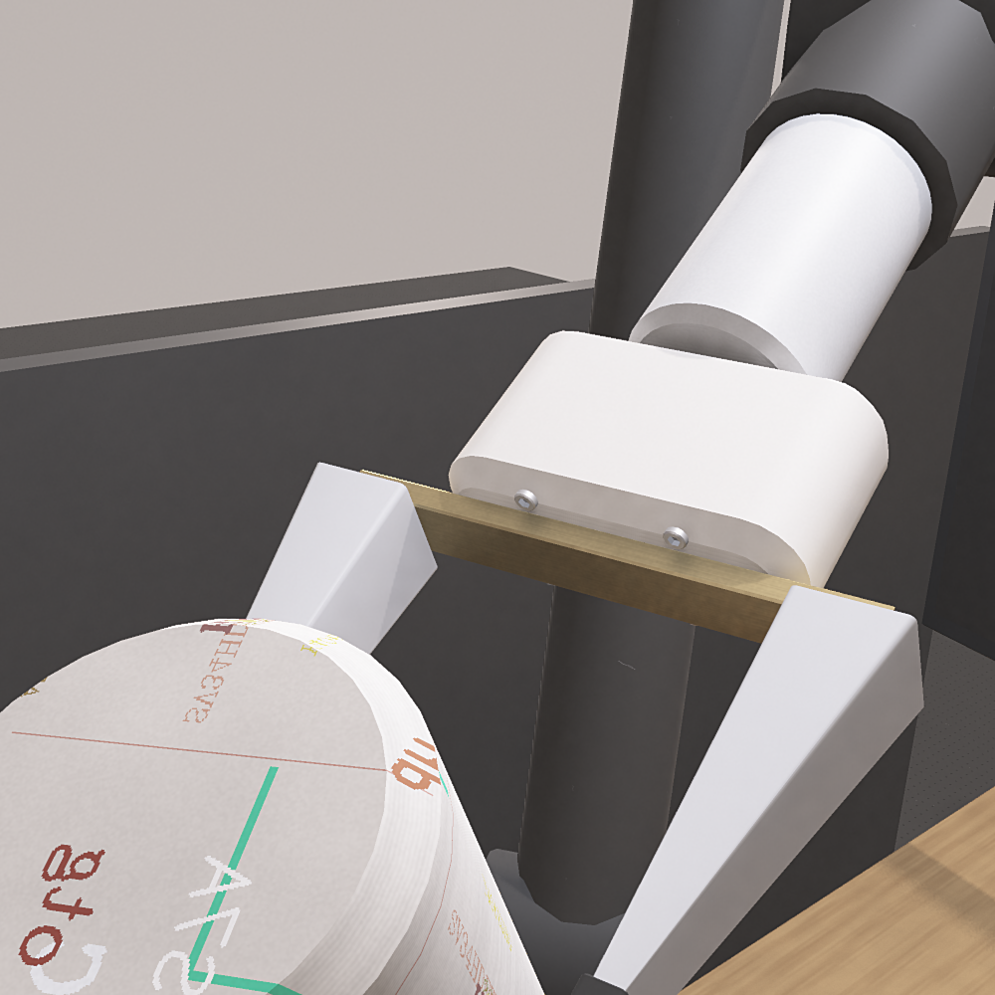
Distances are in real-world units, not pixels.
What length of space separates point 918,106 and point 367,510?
0.161 metres

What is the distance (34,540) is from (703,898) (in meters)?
0.585

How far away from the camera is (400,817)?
21.2cm

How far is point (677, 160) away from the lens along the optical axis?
1.907 feet

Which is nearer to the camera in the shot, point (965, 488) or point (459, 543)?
point (459, 543)

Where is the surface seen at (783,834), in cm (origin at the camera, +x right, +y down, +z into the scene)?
(4.9, 5.7, 27.4)

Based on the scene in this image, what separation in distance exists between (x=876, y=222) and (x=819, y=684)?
0.130 m

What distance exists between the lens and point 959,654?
325.7cm

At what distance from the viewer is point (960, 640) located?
99.4 centimetres

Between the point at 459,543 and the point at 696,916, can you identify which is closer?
the point at 696,916

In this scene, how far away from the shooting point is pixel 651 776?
60.3 centimetres

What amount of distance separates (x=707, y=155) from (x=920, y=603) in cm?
101.9

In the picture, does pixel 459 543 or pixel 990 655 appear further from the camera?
pixel 990 655

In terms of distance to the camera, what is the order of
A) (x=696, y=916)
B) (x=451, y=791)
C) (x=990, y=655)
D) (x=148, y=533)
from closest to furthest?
(x=451, y=791) → (x=696, y=916) → (x=148, y=533) → (x=990, y=655)

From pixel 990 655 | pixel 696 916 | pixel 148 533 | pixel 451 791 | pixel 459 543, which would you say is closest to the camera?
pixel 451 791

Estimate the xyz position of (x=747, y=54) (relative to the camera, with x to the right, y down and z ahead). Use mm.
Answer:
(90, -160, 581)

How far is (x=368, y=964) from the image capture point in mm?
201

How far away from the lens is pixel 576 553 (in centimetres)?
32.2

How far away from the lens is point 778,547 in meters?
0.303

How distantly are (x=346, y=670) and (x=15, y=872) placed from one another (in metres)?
0.052

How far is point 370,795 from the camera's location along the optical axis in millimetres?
213

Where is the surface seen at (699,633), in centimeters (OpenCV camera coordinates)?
(15.7, 10.6, 124.9)

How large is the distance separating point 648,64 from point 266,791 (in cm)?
42.7
